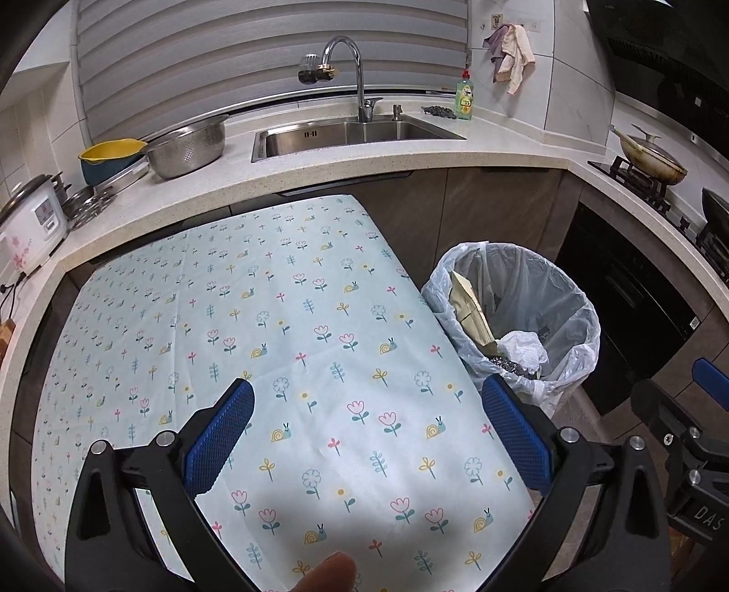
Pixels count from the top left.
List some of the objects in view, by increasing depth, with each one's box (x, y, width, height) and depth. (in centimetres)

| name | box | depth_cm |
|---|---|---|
| crumpled white tissue | [497, 331, 52, 43] | 34.5 |
| trash can | [421, 242, 179, 176] | 43.2 |
| metal colander | [142, 115, 87, 64] | 52.2 |
| chrome faucet | [298, 36, 84, 87] | 57.6 |
| dish soap bottle | [454, 69, 20, 51] | 85.0 |
| stainless steel sink | [252, 115, 213, 47] | 85.8 |

